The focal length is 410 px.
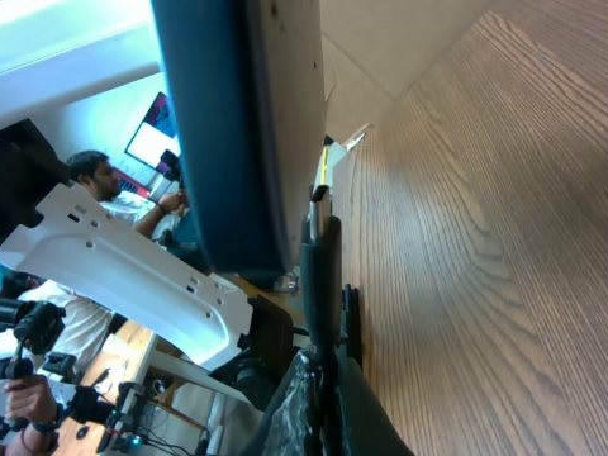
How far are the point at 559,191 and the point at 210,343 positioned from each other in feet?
1.161

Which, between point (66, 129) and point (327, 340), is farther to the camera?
point (66, 129)

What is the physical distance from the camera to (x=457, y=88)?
25.24 inches

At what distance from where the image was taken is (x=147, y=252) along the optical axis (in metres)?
0.351

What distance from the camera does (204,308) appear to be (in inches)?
14.49

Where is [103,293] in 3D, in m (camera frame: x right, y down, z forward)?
(-0.159, 0.052, 0.339)

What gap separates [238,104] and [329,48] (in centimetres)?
79.9

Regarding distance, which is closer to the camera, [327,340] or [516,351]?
[327,340]

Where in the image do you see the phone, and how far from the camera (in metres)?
[238,127], 0.058 metres

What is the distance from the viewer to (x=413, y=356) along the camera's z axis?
1.401 ft

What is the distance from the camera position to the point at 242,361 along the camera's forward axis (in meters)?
0.385

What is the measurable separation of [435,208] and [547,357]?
25.8cm

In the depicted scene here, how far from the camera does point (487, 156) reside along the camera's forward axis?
1.613 ft

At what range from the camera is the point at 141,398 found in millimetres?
1381

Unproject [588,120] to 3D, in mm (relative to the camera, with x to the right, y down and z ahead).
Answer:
(285, -107, 386)

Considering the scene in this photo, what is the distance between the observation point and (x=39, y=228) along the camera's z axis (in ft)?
1.000

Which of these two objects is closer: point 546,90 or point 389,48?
point 546,90

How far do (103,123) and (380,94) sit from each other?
259.5 cm
